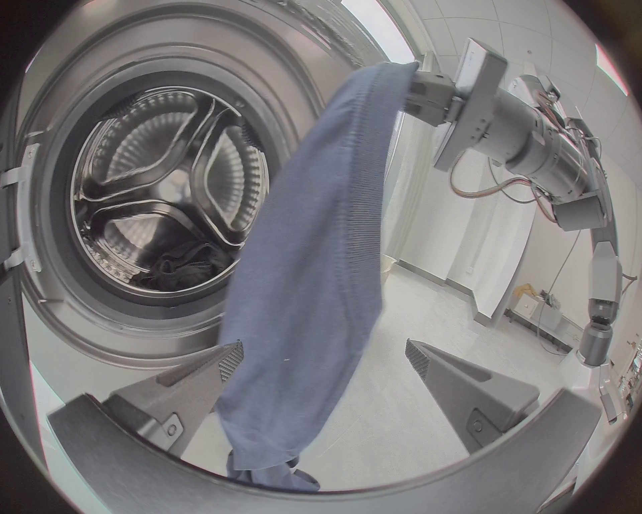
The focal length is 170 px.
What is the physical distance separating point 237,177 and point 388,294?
4.159 feet

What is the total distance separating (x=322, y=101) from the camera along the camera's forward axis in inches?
7.43

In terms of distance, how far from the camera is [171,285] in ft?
0.703

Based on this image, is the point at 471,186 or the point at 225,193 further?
the point at 471,186

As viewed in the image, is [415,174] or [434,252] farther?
[434,252]

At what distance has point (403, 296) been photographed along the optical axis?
1331 millimetres

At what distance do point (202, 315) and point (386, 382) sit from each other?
63.3 cm

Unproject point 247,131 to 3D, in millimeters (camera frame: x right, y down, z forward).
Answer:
(-100, -171, 194)

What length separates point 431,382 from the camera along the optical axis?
0.066 meters

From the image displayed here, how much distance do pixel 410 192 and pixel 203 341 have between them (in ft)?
6.817

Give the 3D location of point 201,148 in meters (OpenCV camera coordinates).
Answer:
(-0.280, -0.253, 0.317)

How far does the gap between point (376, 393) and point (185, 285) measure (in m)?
0.620

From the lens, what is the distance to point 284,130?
0.184 metres

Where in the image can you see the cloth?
[315,255]

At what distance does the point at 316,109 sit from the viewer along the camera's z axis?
0.627 feet

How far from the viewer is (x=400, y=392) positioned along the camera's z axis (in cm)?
47.6

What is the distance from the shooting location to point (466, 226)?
1.730 m

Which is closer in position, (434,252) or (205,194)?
(205,194)
